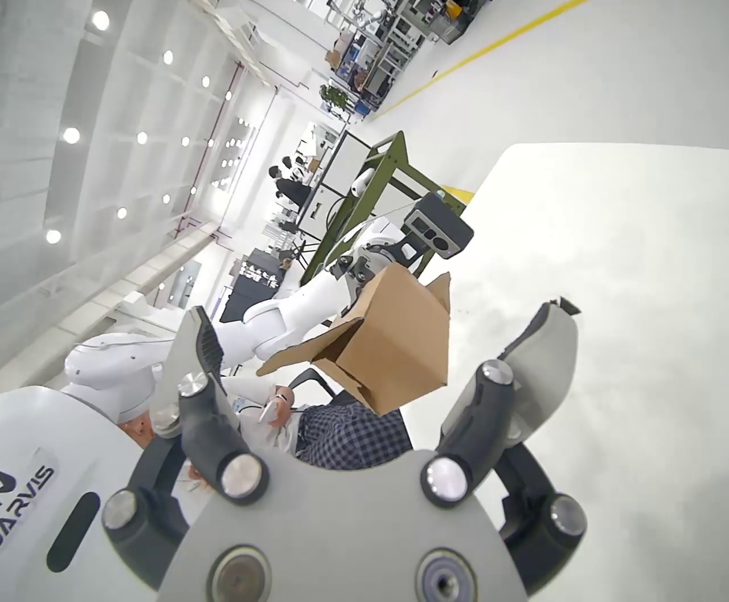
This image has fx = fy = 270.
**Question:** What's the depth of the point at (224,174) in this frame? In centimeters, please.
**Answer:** Approximately 619.4 centimeters.

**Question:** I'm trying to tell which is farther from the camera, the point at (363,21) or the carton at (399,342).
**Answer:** The point at (363,21).

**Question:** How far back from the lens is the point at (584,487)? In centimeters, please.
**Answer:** Approximately 26.6 centimeters.

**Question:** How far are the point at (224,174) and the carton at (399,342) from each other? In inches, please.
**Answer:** Approximately 289.3 inches.

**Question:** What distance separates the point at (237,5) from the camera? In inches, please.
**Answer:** Approximately 164.0 inches.

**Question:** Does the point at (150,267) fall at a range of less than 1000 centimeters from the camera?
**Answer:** Yes.

